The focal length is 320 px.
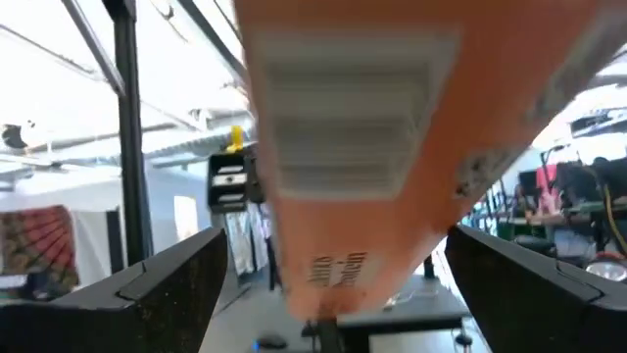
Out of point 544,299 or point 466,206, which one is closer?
point 544,299

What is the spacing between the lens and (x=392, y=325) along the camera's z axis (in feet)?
3.492

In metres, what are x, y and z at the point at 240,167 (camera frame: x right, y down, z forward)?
(-0.065, -0.011, 0.297)

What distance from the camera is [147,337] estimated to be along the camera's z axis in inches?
2.42

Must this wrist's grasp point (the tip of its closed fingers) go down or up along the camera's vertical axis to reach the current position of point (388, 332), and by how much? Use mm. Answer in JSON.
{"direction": "down", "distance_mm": 500}

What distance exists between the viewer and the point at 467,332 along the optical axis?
3.254 ft

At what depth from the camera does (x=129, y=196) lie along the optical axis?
1.922 ft

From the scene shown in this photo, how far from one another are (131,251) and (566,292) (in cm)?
65.2

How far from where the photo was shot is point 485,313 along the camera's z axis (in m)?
0.089

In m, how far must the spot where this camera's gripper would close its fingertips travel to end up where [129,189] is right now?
0.589

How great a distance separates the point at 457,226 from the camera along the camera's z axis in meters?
0.105

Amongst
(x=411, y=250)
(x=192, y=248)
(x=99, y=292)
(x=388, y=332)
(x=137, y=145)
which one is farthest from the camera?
(x=388, y=332)

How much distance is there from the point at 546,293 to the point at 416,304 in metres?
1.256

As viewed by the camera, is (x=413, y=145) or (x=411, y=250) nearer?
(x=413, y=145)

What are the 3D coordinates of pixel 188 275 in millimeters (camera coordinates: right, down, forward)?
(-29, 23, 77)

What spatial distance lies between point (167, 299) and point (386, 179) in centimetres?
5.7

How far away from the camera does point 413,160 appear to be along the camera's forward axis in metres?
0.074

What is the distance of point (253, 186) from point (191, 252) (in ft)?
0.689

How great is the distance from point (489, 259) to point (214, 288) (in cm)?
7.9

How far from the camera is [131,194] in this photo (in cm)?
58.7

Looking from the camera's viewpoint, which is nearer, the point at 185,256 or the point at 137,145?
the point at 185,256

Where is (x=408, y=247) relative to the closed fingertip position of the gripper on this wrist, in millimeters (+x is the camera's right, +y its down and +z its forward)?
(24, 6, 3)

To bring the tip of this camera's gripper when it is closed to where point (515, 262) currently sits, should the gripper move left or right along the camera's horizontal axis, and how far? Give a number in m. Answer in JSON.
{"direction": "right", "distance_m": 0.040}

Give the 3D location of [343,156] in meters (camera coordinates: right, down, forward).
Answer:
(0.007, -0.005, 0.070)

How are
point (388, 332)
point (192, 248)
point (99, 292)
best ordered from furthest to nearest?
point (388, 332) → point (192, 248) → point (99, 292)

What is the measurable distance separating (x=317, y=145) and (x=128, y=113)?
0.649 meters

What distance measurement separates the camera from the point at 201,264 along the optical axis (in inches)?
3.30
